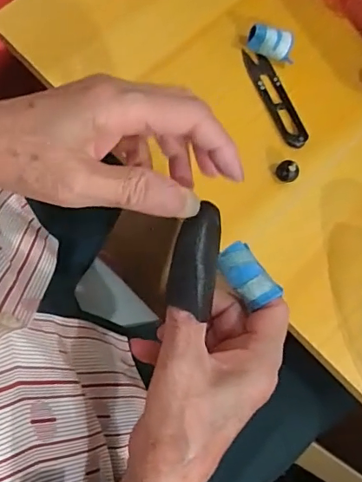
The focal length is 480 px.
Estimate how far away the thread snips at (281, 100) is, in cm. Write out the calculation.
Edge pixels: (244, 49), (297, 149)
Physical size ≈ 9.7 cm
Size in pixels = √((297 - 244)² + (149 - 49)²) = 113 px
Depth = focal length × physical size / size in pixels = 480 × 9.7 / 113 = 41.2 cm
